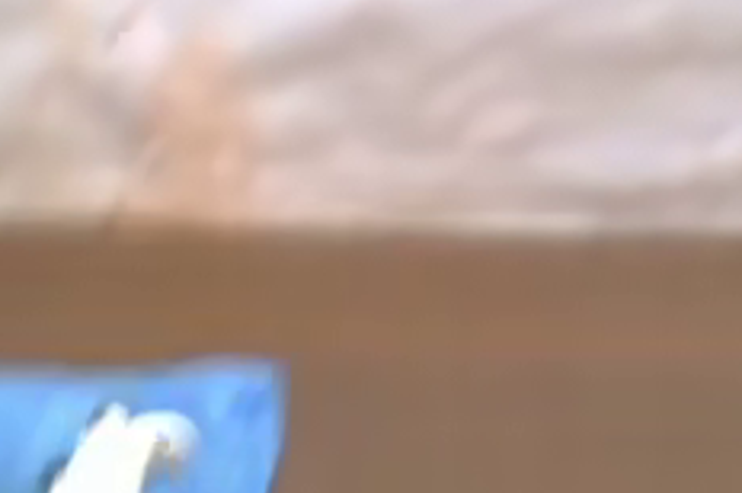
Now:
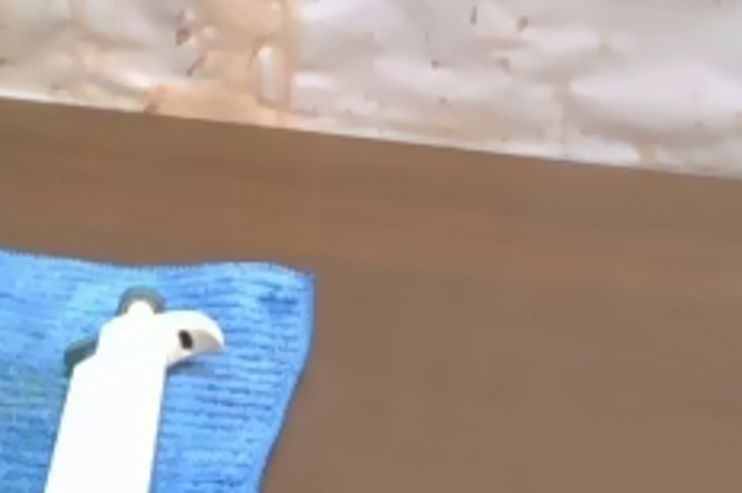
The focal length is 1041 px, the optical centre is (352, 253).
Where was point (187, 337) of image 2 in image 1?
[162, 443]
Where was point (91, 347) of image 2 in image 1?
[66, 462]
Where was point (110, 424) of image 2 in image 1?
out of view
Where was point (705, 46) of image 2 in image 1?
[645, 112]
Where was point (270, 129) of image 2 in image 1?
[232, 226]
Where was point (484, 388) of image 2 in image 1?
[457, 471]
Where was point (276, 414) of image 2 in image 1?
out of view
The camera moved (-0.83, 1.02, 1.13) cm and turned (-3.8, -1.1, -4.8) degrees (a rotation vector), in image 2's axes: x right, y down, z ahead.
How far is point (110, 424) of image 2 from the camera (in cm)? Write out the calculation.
In image 1: out of view, so can't triangulate
Depth ≈ 35.1 cm
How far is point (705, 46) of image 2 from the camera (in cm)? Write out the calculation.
In image 1: (645, 112)
Lens distortion: small
Corrected for the turn = (645, 112) rotated by (3.8, 1.1, 4.8) degrees = (684, 66)
Disparity in x = 684 − 705 = -21 px
Pixels from centre = 684 − 352 = 332 px
Depth = (focal length × move right − pixels from centre × move ahead) / disparity = (1041 × (-0.83) − 332 × 1.13) / (-21) = (-864.03 − 375.16) / (-21) = -1239.19 / (-21) = 59.0 cm
